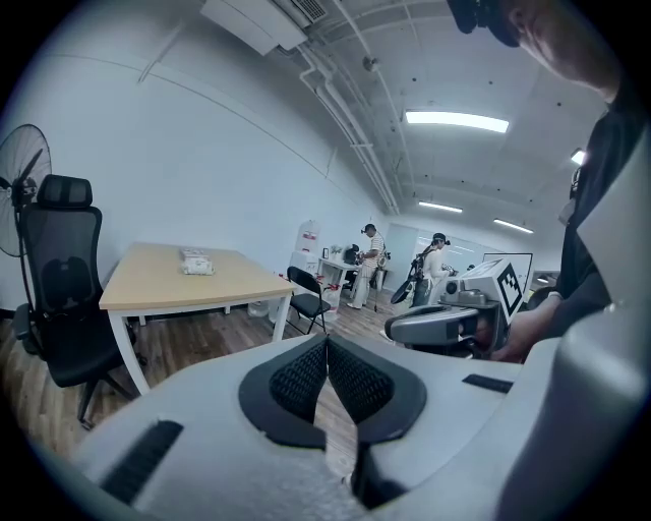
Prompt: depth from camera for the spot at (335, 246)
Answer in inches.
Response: 130.6 in.

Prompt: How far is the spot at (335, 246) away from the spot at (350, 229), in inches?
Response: 28.6 in.

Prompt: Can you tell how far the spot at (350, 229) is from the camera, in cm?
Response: 371.2 cm.

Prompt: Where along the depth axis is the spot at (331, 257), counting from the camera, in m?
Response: 3.263 m.

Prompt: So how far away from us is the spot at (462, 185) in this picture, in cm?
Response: 351.7 cm.

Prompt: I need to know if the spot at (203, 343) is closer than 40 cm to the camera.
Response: No.

